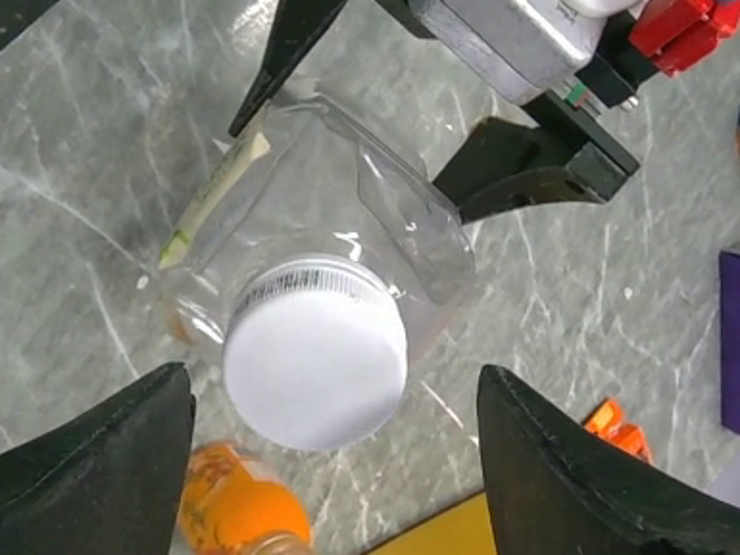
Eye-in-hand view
To touch the orange bottle seen at (243, 523), would the camera have to travel farther than the white cap seen at (316, 342) is from it?
Yes.
As a diptych made by cutting this image in two, which panel omits the orange bottle seen at (243, 523), left or right?
Right.
